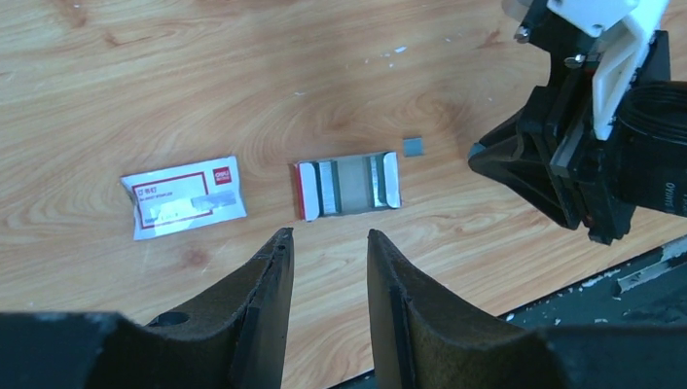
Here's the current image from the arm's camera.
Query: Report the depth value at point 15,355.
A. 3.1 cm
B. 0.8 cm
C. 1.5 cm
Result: A.
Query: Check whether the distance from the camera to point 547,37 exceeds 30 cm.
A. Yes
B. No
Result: B.
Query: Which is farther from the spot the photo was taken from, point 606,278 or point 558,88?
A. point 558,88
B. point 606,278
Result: B.
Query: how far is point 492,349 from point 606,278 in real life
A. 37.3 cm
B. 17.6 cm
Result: A.
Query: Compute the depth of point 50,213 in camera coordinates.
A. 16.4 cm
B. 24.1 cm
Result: B.
